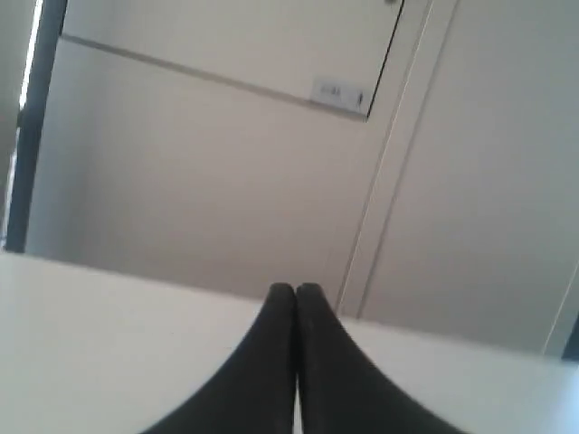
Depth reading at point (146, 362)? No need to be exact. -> 524 mm.
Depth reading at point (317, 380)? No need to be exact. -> 74 mm.
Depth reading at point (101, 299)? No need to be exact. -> 641 mm.
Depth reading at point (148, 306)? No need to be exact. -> 655 mm.
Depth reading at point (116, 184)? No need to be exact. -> 893 mm.
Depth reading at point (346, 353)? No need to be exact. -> 81 mm.
